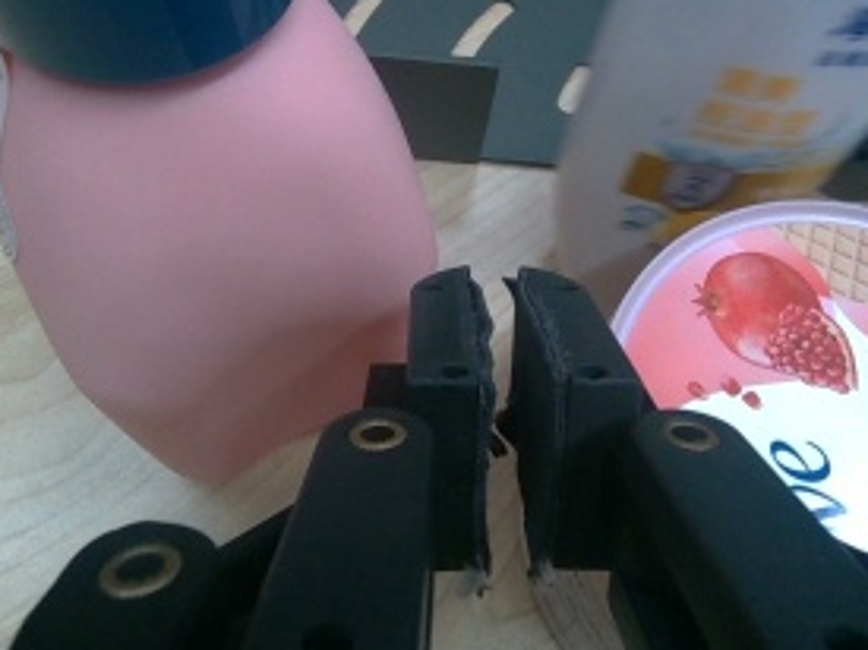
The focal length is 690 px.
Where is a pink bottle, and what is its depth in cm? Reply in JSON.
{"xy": [213, 212], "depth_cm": 9.3}
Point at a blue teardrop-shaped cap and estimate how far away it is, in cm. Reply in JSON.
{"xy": [121, 4], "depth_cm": 7.0}
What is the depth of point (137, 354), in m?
0.10
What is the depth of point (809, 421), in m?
0.11
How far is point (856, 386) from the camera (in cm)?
11.4
